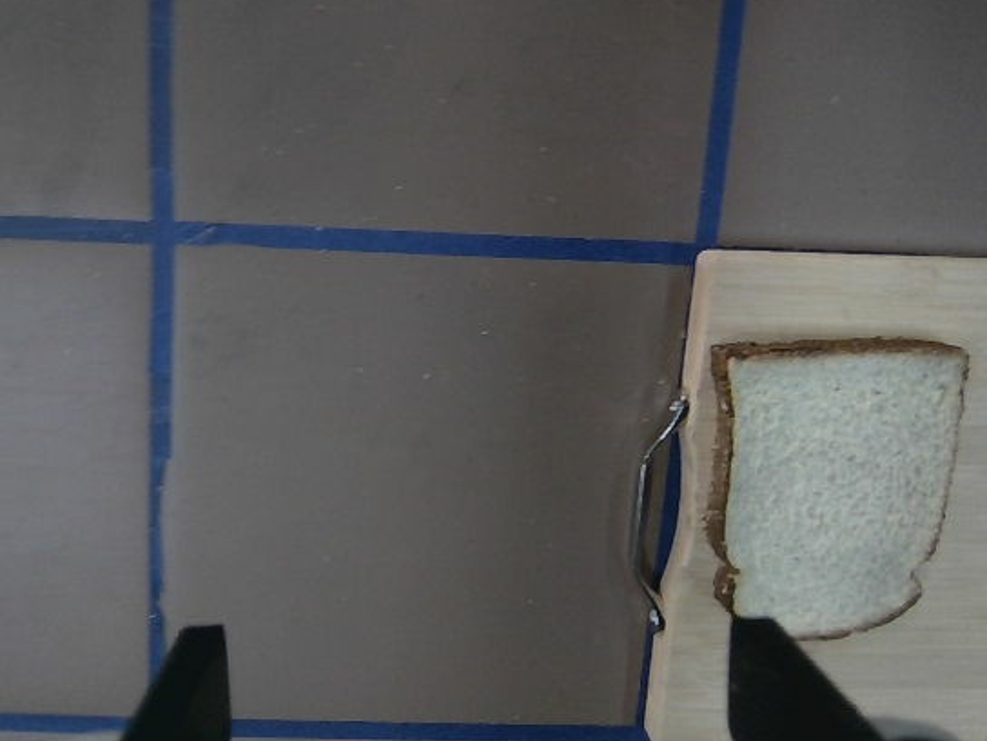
- Where is the bread seen at x=835, y=427 left-right relative to the gripper fingers, and how far? In cm, please.
- 17.1 centimeters to the right, roughly.
- Along the approach vector, what's the offset from the TCP to the bread seen at x=835, y=427? In cm, please.
- That'd be 20.5 centimeters.
